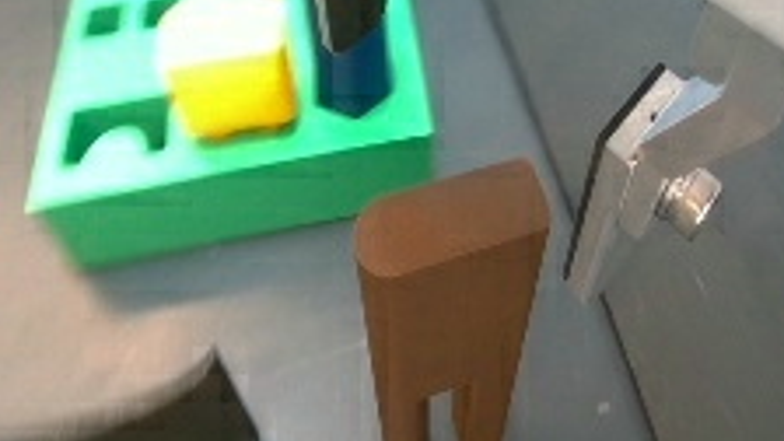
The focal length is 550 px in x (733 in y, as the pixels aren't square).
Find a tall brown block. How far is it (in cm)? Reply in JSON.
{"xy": [449, 271], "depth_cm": 17.1}
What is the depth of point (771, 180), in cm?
27.0
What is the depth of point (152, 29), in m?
0.387
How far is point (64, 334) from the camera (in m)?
0.322
